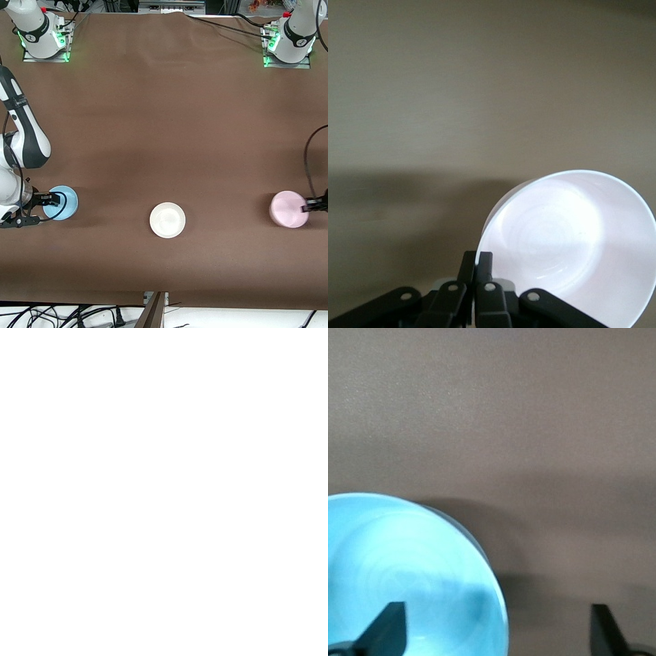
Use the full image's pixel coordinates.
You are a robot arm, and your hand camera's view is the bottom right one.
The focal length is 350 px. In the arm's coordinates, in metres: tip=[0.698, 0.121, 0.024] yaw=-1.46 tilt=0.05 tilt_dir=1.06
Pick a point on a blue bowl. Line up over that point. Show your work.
Blue bowl: at (342, 576)
Spot straight below the gripper: (501, 614)
Error right in the picture ≈ -0.085 m
Error up in the picture ≈ 0.012 m
Picture right, in the arm's axes = (cos(yaw), sin(yaw)) = (cos(-1.46), sin(-1.46)) = (0.111, -0.994)
Picture up, in the arm's axes = (-sin(yaw), cos(yaw)) = (0.994, 0.111)
Move = error right * picture right + error up * picture up = -0.085 * (0.111, -0.994) + 0.012 * (0.994, 0.111) = (0.002, 0.086) m
New position = tip + move = (0.698, 0.121) + (0.002, 0.086) = (0.700, 0.207) m
Length of the move = sqrt(0.002^2 + 0.086^2) = 0.086 m
Lined up before moving (within 0.02 m)? 0.086 >= 0.02, so no
